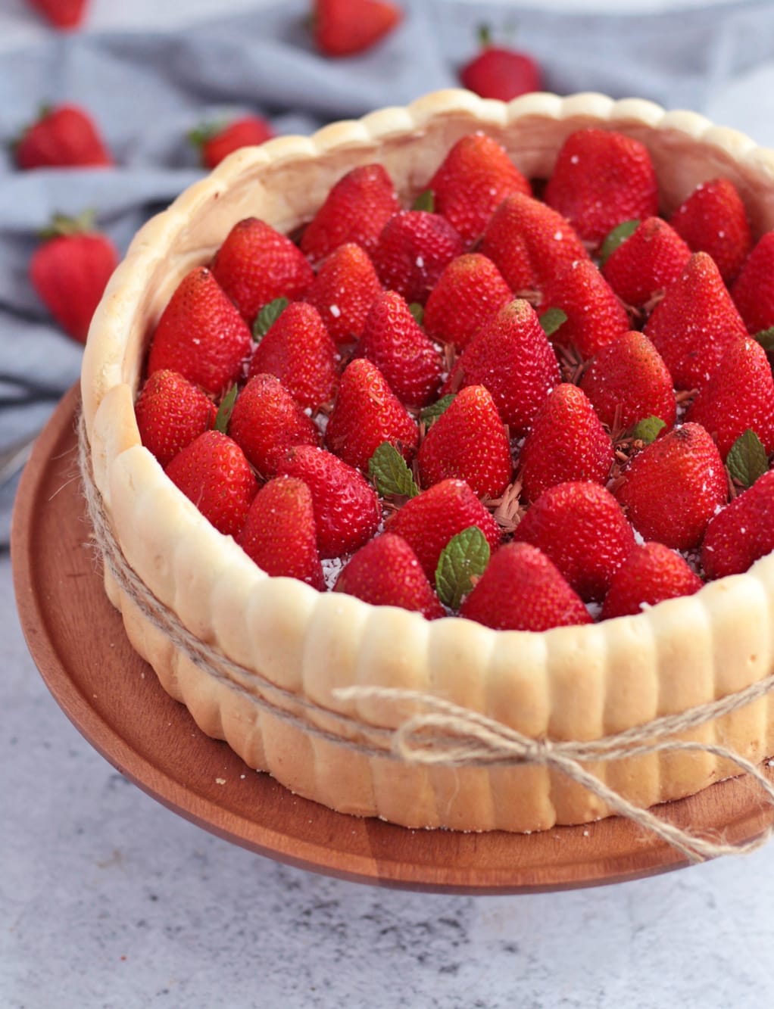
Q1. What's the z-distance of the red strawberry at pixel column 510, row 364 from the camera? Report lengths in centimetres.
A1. 56.3 cm.

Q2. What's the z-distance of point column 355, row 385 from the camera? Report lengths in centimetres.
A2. 55.7 cm.

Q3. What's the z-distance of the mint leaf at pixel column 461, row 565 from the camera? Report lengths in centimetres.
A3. 51.2 cm.

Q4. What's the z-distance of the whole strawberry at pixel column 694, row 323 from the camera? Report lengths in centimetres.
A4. 57.7 cm.

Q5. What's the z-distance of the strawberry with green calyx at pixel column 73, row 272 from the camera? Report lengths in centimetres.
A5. 76.0 cm.

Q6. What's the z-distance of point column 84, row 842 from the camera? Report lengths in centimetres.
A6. 60.8 cm.

